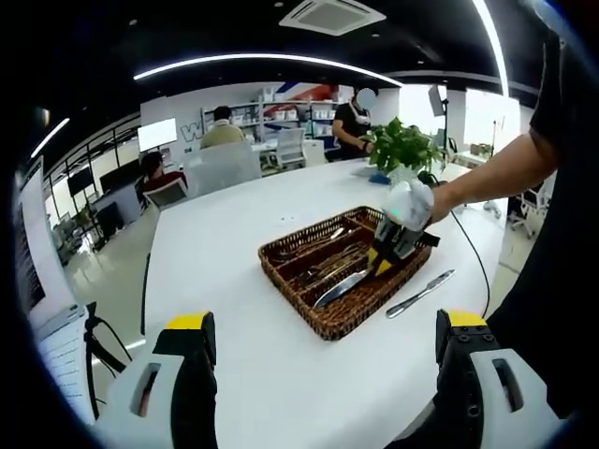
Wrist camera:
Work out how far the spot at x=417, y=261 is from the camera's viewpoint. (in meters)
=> It's roughly 0.380 m from the lens.
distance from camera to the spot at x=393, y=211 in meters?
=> It's about 0.285 m away.
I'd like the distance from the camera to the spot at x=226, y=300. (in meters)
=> About 0.352 m from the camera.
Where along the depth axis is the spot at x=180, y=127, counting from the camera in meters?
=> The spot at x=180, y=127 sits about 3.327 m away.
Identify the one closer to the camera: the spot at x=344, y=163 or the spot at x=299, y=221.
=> The spot at x=299, y=221 is the nearer one.
